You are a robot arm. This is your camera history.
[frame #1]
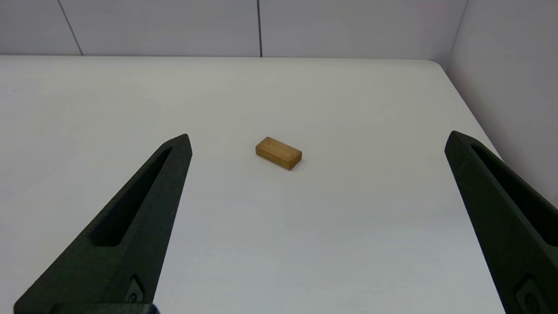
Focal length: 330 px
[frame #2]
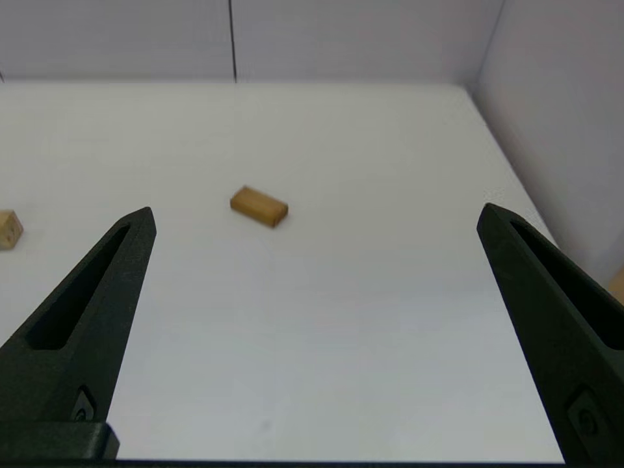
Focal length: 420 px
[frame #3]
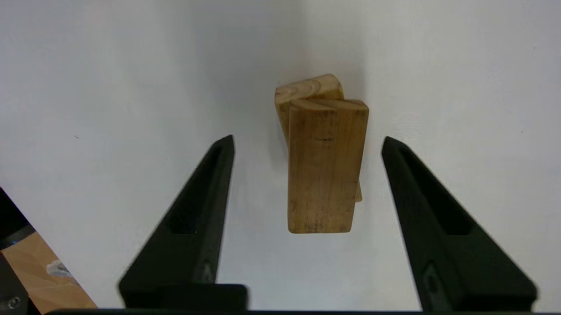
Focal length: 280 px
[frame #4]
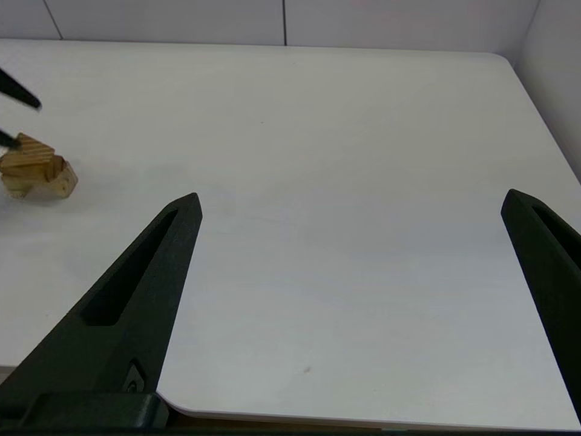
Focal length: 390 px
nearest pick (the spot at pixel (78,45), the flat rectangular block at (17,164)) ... the flat rectangular block at (17,164)
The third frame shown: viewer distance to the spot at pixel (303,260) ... 0.233m
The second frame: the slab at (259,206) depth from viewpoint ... 0.441m
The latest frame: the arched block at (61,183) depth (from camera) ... 0.423m
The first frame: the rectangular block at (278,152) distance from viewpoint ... 0.442m
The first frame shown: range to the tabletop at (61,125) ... 0.540m
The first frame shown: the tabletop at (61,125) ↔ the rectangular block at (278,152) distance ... 0.368m
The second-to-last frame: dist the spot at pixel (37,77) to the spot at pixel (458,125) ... 0.261m
